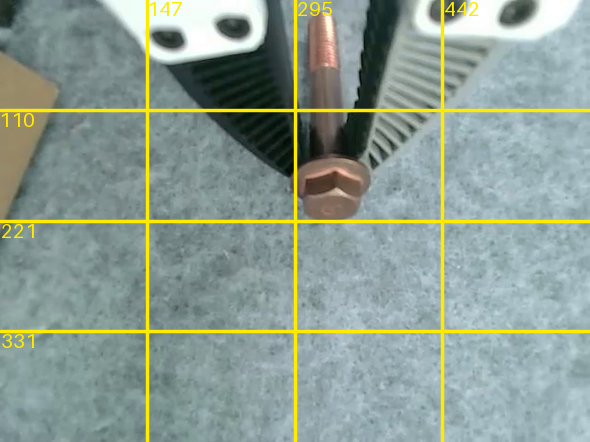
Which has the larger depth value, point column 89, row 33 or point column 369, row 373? Point column 89, row 33.
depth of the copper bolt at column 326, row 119 About 4.5 inches.
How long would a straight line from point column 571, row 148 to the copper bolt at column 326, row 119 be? About 3.0 inches.
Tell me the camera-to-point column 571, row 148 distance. About 4.9 inches.
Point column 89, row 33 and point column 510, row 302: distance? About 6.3 inches.
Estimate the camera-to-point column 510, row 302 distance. About 4.8 inches.
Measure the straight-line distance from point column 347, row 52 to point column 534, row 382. About 4.5 inches.
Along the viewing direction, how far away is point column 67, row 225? About 5.3 inches.
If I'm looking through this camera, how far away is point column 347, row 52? About 5.3 inches.
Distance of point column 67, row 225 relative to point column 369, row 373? About 4.1 inches.
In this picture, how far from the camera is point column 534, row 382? About 4.7 inches.
